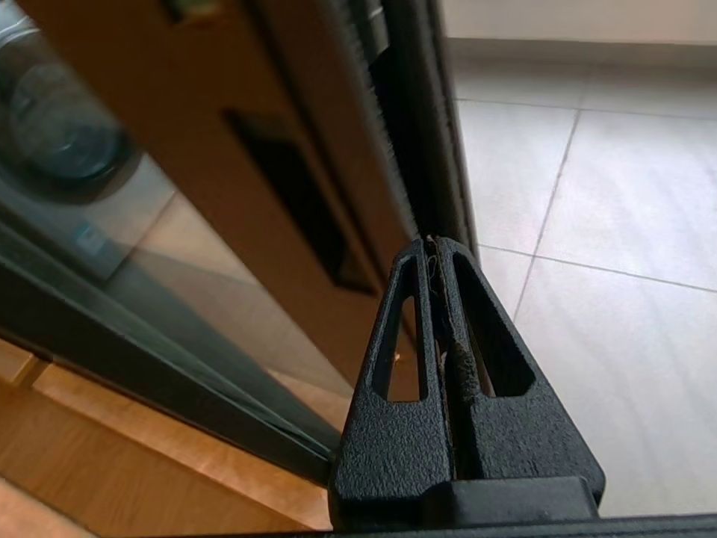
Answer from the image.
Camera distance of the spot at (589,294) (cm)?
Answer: Close to 129.6 centimeters.
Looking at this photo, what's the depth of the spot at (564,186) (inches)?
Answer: It's roughly 58.8 inches from the lens.
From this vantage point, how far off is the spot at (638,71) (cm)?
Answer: Looks like 163.2 centimeters.
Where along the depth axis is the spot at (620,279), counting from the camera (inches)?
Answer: Around 50.8 inches.
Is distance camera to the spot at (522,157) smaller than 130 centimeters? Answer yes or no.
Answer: No
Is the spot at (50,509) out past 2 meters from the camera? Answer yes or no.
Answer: No
